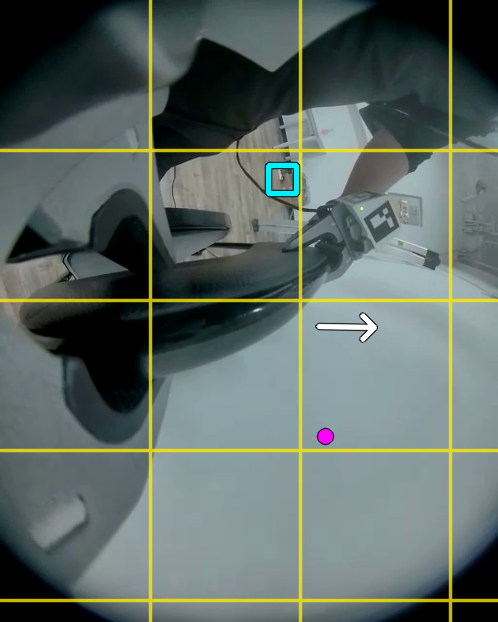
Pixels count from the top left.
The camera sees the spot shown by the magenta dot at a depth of 117 mm.
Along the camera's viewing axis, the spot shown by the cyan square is 2084 mm out.
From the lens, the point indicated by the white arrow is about 277 mm away.
